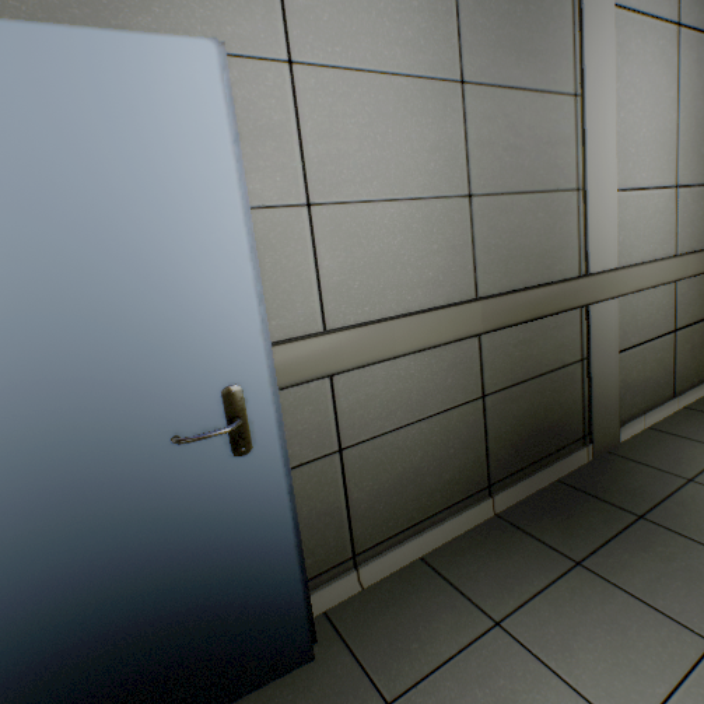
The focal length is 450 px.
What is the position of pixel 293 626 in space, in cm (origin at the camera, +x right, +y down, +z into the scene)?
(-20, 94, 161)

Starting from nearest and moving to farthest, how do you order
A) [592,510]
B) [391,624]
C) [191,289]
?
[191,289]
[391,624]
[592,510]

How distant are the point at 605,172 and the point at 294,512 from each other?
2426 millimetres

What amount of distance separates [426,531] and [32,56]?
219 centimetres

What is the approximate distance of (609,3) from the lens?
2.26 meters

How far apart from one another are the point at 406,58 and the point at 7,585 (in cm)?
217

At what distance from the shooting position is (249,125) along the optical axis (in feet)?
4.89

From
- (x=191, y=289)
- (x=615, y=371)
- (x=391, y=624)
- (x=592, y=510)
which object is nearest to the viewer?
(x=191, y=289)

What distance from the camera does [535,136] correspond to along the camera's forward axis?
2.16 metres

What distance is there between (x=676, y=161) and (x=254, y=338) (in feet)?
10.3

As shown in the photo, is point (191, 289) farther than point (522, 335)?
No

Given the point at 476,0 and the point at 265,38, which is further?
the point at 476,0

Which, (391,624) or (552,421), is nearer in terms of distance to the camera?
(391,624)

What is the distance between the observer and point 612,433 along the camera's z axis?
283 cm

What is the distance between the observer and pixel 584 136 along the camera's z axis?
2315 mm

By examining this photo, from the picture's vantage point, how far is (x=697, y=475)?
2.45 metres

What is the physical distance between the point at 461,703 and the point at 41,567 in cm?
131

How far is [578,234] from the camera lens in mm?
2431

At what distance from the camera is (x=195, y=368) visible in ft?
4.36

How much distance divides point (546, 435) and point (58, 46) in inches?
103

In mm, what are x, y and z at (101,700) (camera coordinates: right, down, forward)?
(-717, 997, 1384)

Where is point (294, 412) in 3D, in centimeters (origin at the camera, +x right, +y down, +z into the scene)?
(-22, 22, 174)

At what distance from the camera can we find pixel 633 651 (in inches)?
61.0
